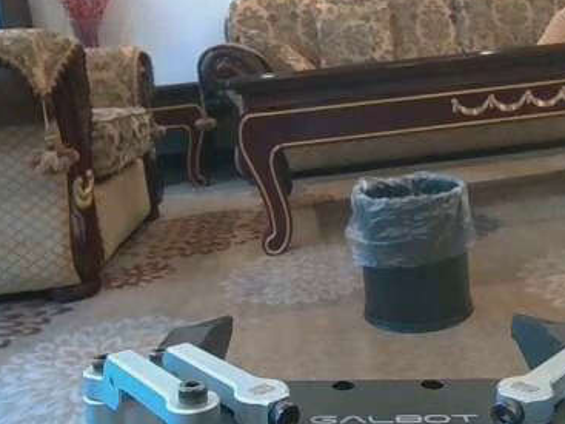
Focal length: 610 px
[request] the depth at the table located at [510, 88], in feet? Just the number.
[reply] 5.5
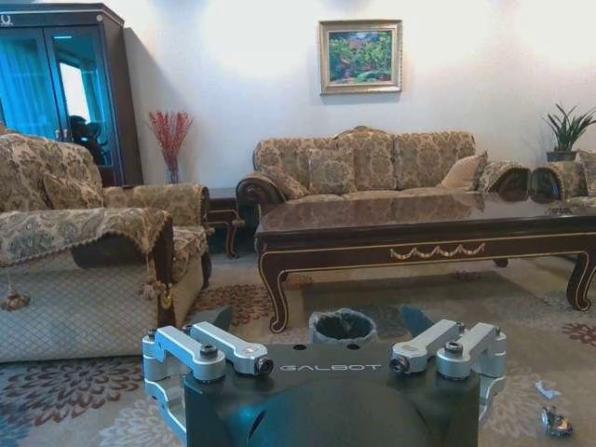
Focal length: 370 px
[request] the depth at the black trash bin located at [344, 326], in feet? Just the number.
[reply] 4.5
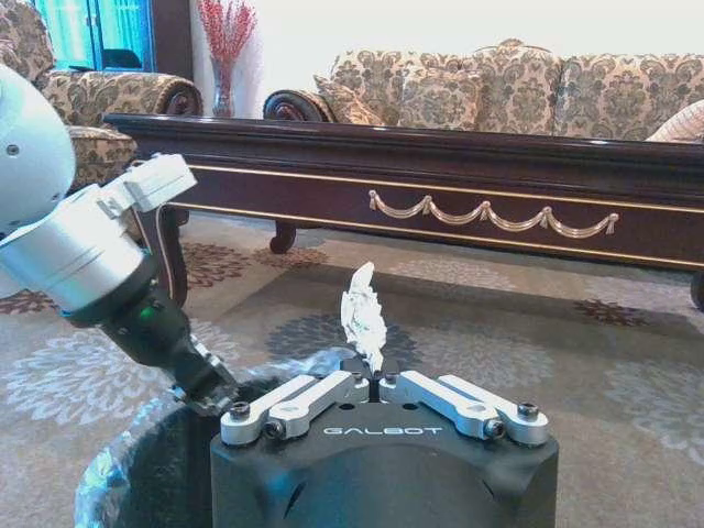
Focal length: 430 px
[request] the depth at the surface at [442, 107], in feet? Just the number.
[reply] 7.5
